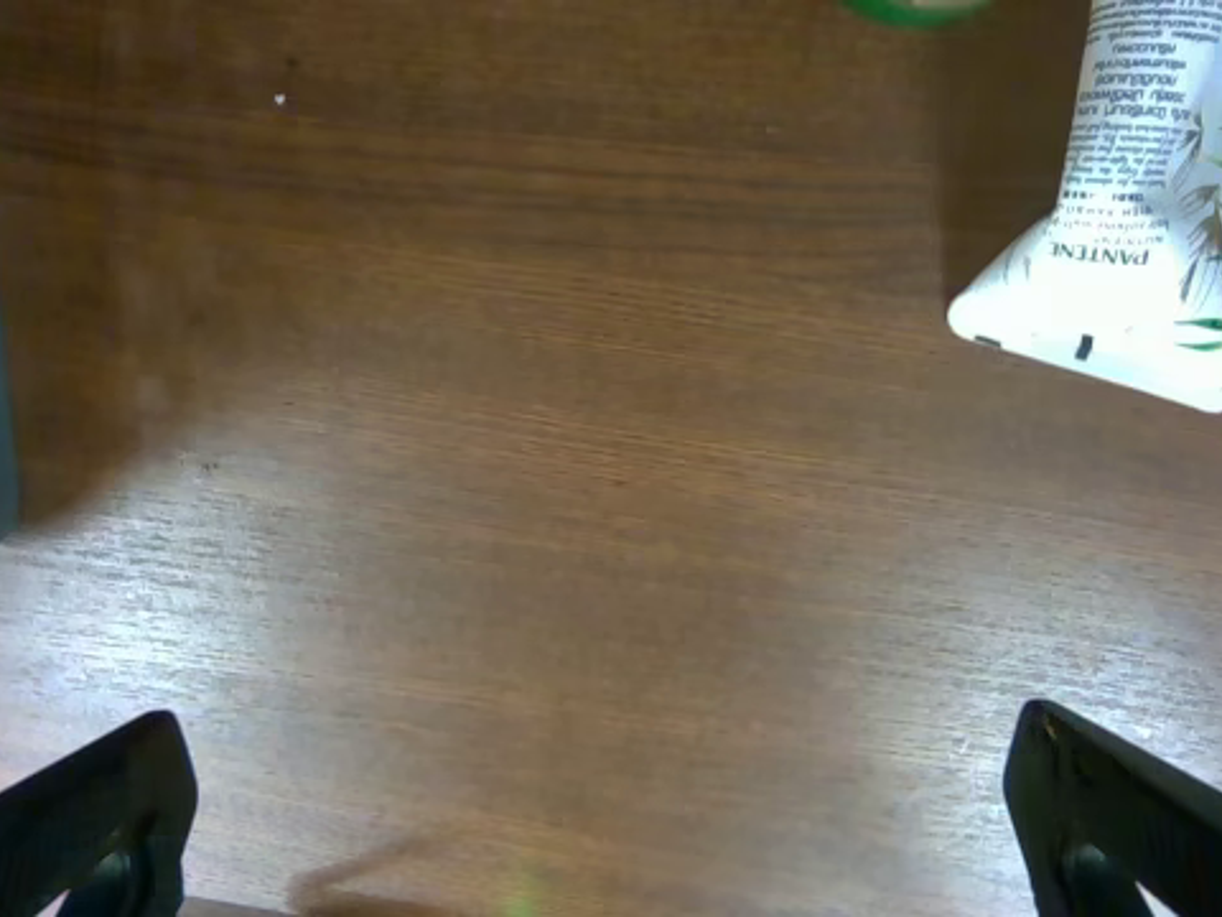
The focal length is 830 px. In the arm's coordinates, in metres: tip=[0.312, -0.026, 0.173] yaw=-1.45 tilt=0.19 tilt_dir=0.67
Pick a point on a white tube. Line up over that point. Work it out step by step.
White tube: at (1108, 294)
Where the gripper would land: (659, 401)
Gap right in the picture ≈ 0.113 m
Gap up in the picture ≈ 0.042 m
Picture right, in the arm's axes = (cos(yaw), sin(yaw)) = (cos(-1.45), sin(-1.45)) = (0.121, -0.993)
Picture up, in the arm's axes = (-sin(yaw), cos(yaw)) = (0.993, 0.121)
Move = gap right * picture right + gap up * picture up = 0.113 * (0.121, -0.993) + 0.042 * (0.993, 0.121) = (0.055, -0.107) m
Goal = tip + move = (0.312, -0.026) + (0.055, -0.107) = (0.367, -0.133) m
Length of the move = sqrt(0.055^2 + (-0.107)^2) = 0.120 m
Lined up already (within 0.02 m)? 0.120 >= 0.02, so no
